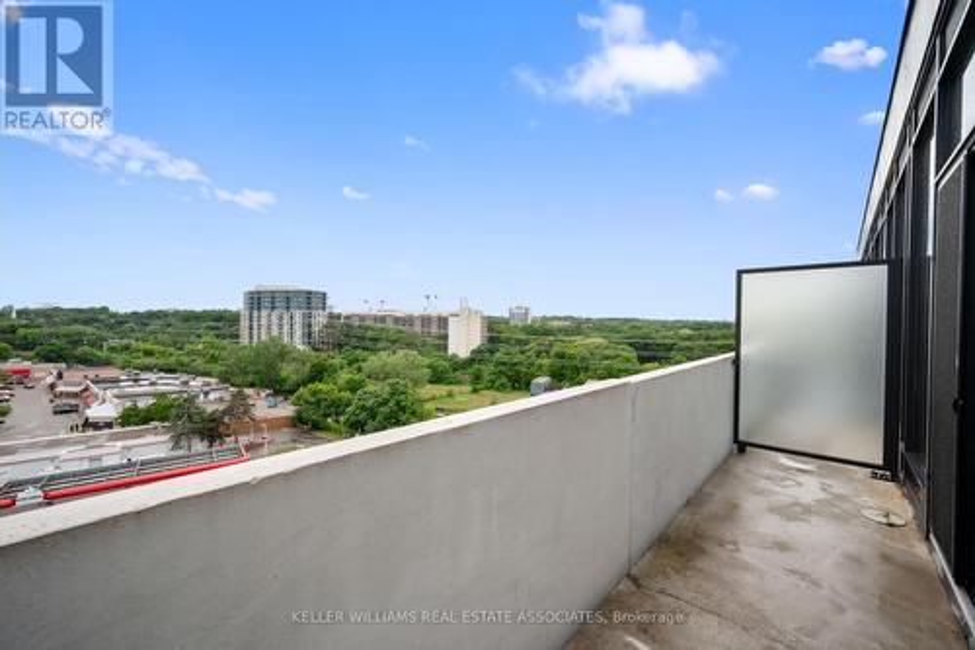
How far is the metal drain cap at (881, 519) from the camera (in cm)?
271.5
